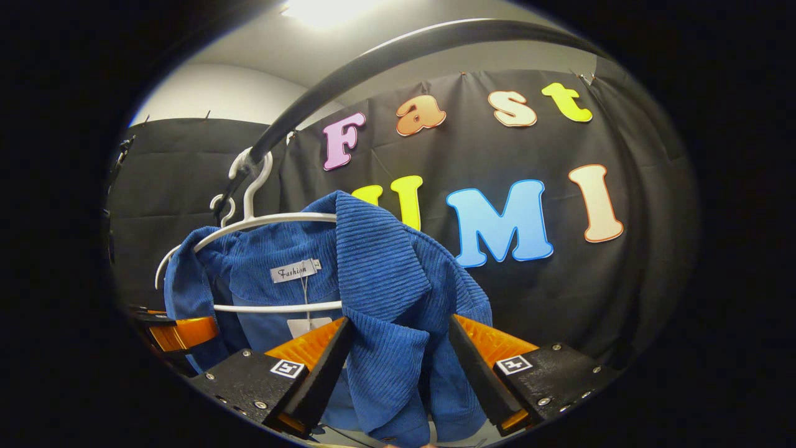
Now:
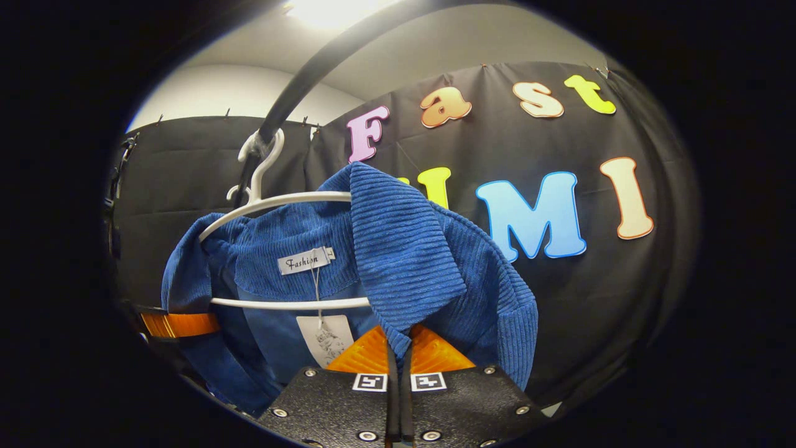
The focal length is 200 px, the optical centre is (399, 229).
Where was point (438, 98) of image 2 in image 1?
[414, 106]
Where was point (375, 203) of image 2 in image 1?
[358, 224]
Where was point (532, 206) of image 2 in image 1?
[500, 213]
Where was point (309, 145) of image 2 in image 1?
[285, 149]
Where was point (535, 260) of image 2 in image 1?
[504, 263]
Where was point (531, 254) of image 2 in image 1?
[499, 257]
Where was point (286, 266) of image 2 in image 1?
[278, 275]
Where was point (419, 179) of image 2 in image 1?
[392, 187]
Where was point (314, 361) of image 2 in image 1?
hidden
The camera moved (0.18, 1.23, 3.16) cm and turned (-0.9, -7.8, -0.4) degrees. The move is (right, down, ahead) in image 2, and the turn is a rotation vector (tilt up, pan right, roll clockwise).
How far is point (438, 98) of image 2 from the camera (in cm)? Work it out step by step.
Same point in image 1: (414, 106)
Lens distortion: too large to triangulate
Estimated depth ≈ 68.8 cm
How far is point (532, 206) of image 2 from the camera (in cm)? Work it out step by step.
Same point in image 1: (500, 213)
Lens distortion: too large to triangulate
Estimated depth ≈ 54.5 cm
